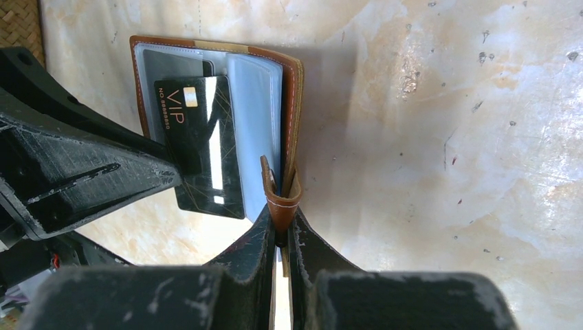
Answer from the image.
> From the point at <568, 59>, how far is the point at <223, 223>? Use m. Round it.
0.20 m.
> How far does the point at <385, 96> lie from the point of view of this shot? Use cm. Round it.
13 cm.
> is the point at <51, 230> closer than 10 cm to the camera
No.
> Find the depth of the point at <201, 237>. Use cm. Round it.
24 cm.
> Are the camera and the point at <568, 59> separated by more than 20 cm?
No.
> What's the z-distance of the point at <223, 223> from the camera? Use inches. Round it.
9 in.
